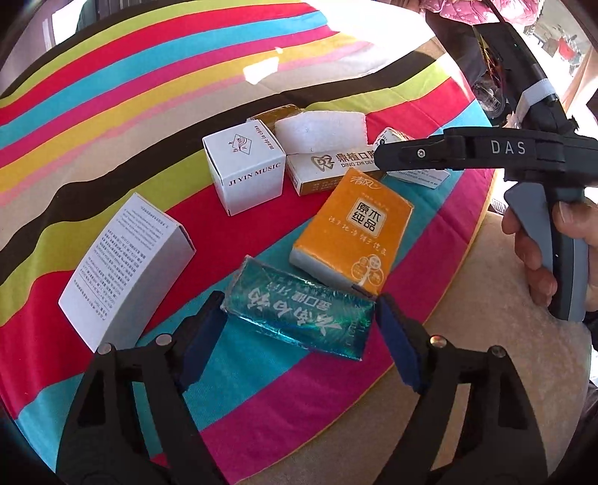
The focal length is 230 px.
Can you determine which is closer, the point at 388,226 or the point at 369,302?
the point at 369,302

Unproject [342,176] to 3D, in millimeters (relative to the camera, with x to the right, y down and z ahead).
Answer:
(29, -40, 158)

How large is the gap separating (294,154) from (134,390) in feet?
0.627

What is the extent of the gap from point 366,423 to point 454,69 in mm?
546

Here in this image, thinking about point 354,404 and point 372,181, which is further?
point 372,181

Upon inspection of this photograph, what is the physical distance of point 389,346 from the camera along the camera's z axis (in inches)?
3.49

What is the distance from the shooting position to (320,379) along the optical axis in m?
0.106

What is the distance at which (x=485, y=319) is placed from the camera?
13.2 cm

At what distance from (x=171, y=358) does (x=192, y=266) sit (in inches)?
2.81

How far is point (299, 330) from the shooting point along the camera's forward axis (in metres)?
0.093

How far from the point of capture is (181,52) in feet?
0.774

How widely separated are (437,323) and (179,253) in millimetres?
170

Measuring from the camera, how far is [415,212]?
17.3 cm

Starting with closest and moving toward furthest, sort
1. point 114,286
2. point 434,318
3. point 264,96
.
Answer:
point 114,286, point 434,318, point 264,96

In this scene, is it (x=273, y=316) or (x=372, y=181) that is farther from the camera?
(x=372, y=181)

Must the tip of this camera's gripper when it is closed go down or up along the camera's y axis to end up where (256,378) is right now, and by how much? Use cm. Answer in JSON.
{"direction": "down", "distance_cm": 4.3}

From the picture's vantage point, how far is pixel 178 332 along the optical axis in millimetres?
75

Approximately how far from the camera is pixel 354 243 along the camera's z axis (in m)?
0.118

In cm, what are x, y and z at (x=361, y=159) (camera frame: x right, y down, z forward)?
(4.7, -5.7, 17.0)

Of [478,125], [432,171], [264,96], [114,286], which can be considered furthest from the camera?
[478,125]

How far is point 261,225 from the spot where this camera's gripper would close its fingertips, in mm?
50

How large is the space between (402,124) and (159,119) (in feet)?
0.935

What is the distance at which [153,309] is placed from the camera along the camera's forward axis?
0.344 feet

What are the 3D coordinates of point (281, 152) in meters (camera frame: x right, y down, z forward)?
(-0.012, -0.046, 0.126)

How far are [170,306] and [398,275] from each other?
0.146 metres

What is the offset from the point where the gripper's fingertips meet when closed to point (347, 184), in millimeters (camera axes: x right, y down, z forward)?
(29, -64, 8)

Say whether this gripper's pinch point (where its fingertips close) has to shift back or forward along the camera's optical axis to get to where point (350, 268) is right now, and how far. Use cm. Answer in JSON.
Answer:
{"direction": "back", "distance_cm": 1.9}
